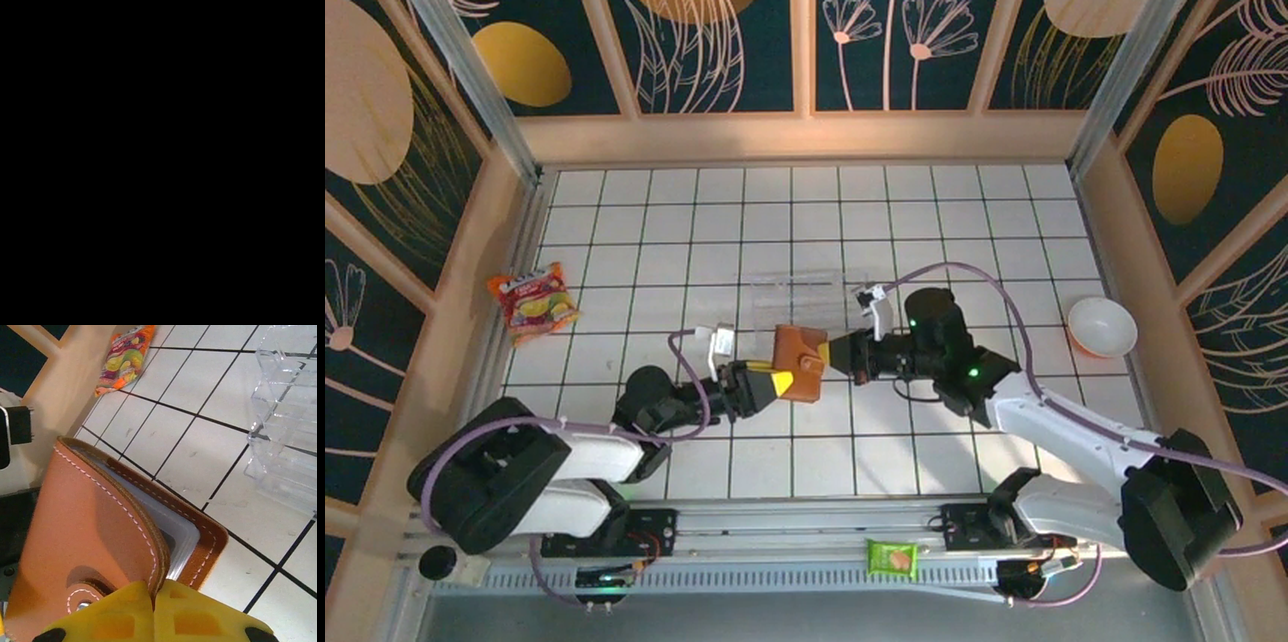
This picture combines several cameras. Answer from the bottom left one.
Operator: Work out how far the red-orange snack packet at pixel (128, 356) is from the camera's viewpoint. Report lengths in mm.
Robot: Along the camera's viewing axis, the red-orange snack packet at pixel (128, 356) is 539 mm out.
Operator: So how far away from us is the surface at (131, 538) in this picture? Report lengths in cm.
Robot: The z-distance from the camera to the surface at (131, 538) is 9.2 cm.
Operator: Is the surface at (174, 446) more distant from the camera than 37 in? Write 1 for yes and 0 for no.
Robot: 0
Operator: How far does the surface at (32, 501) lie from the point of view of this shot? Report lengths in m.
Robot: The estimated depth of the surface at (32, 501) from the camera is 0.184 m.
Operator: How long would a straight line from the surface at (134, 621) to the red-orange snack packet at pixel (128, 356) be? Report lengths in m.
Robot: As the crow flies, the surface at (134, 621) to the red-orange snack packet at pixel (128, 356) is 0.546 m.
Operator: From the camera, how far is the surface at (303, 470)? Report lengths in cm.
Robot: The surface at (303, 470) sits 25.9 cm from the camera.
